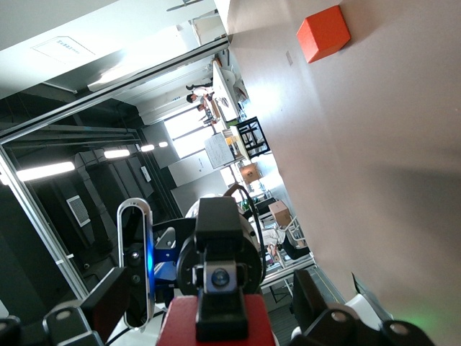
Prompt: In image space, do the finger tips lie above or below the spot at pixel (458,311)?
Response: above

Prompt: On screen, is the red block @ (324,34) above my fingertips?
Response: yes

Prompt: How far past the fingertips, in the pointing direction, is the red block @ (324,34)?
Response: 243 millimeters

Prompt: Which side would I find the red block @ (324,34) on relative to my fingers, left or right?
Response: right

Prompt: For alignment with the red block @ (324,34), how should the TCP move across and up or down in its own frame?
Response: right by 140 millimeters / up by 224 millimeters

